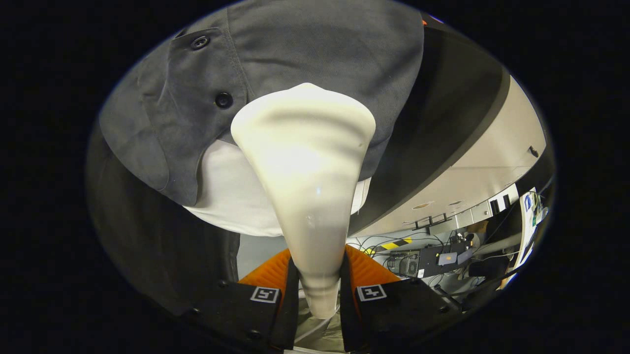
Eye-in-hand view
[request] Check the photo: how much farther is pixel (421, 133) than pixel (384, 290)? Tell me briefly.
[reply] Measured from the camera, pixel (421, 133) sits behind pixel (384, 290) by 72 mm.
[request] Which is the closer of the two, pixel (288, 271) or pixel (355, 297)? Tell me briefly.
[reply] Between pixel (288, 271) and pixel (355, 297), the one closer to the camera is pixel (355, 297).
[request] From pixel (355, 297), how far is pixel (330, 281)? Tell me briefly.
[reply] Measured point to point, pixel (355, 297) and pixel (330, 281) are 41 mm apart.
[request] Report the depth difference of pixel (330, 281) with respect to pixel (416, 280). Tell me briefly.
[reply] The depth of pixel (330, 281) exceeds that of pixel (416, 280) by 36 mm.
